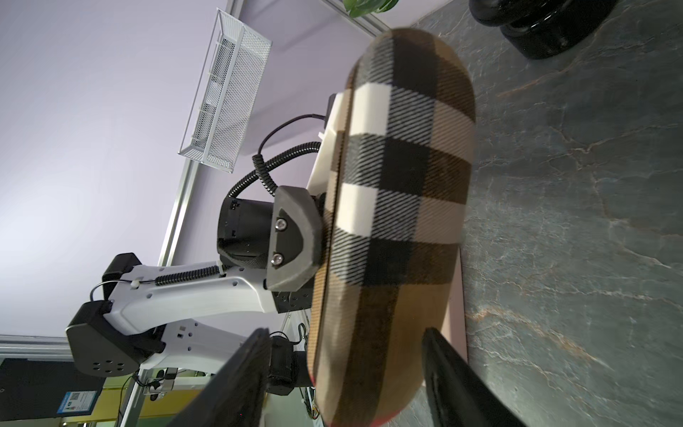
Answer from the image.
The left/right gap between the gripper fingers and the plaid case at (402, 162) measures 1.9 cm right.
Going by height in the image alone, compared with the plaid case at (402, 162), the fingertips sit lower.
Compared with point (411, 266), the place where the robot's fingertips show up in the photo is lower.
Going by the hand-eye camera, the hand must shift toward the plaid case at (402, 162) up.
